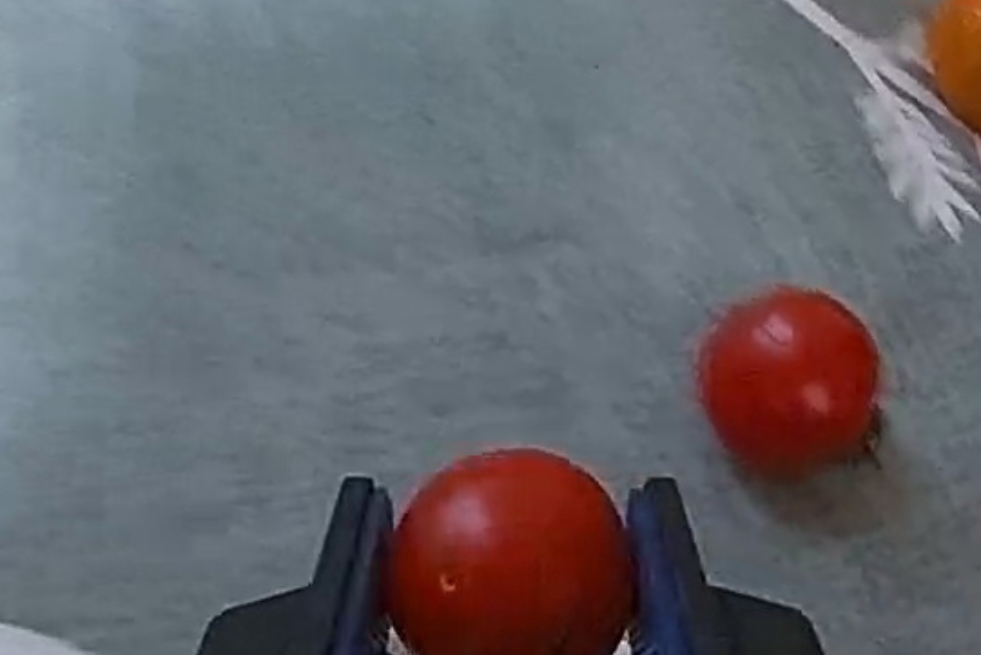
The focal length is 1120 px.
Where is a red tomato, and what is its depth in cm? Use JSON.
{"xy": [510, 568], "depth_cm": 10.6}
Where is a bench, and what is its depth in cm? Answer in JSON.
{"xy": [223, 62], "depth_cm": 22.3}
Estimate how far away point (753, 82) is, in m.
0.23
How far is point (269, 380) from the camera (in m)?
0.18
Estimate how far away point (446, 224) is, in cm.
20.2
